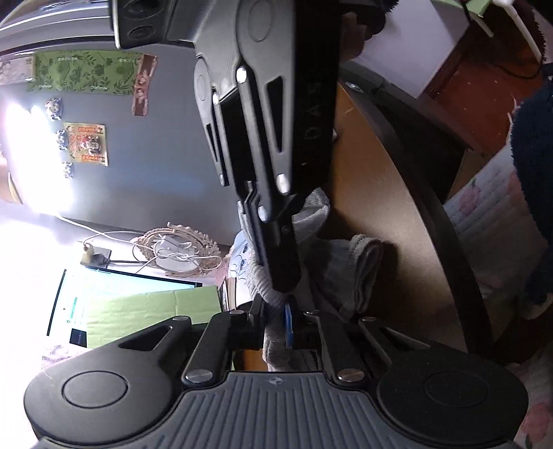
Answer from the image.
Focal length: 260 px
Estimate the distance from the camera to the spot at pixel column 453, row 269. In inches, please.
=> 5.1 in.
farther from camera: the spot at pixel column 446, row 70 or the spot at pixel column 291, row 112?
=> The spot at pixel column 446, row 70.
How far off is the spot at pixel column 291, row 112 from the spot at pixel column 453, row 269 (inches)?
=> 5.2 in.
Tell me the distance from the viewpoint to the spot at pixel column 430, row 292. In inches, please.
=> 5.4 in.
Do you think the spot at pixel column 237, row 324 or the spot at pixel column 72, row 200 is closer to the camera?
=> The spot at pixel column 237, row 324.
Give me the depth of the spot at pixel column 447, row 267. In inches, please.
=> 5.1 in.
